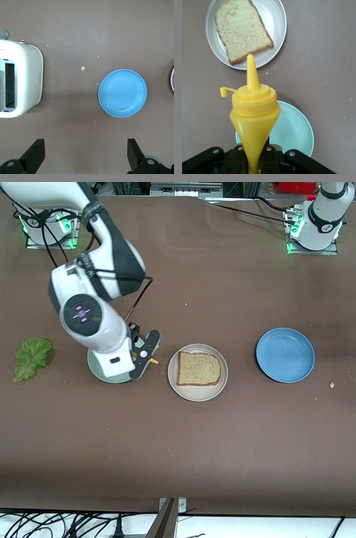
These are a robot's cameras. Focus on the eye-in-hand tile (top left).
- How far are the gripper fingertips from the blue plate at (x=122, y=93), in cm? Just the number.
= 43.5
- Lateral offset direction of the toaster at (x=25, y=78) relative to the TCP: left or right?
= left
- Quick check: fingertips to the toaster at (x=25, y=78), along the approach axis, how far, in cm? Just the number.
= 23.5
